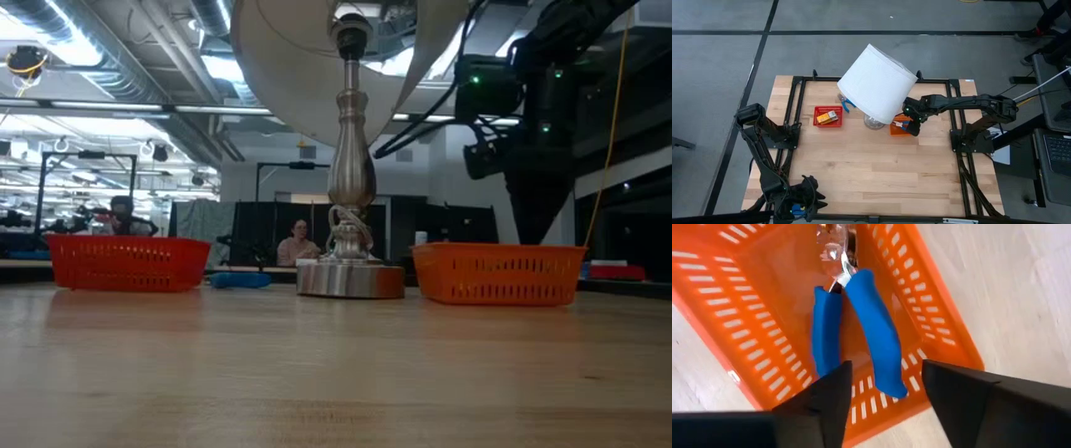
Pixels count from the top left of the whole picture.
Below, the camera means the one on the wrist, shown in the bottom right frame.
Prompt: Where along the depth axis is the point at x=916, y=331, counting from the camera (inches)? A rough figure will do.
Response: approx. 6 inches

Prompt: distance from camera to the point at x=1024, y=259 (inches)? A rough figure will do.
Response: approx. 6 inches

Prompt: Find the distance between the point at x=916, y=331 and the point at x=716, y=368. Measure in inches. A rough figure will do.
Response: approx. 6 inches

Prompt: Is the point at x=894, y=384 nearer to the camera than the point at x=716, y=368, or the other way round?
Response: the point at x=894, y=384

Prompt: Estimate depth: the point at x=996, y=389. Measure in inches. A rough figure will do.
Response: approx. 2 inches

Prompt: Estimate the distance from the camera to the point at x=805, y=276. Measure in inches. A rough figure will do.
Response: approx. 6 inches

Prompt: Let me know the depth of the point at x=999, y=334. Measure in inches. A rough figure will do.
Response: approx. 6 inches

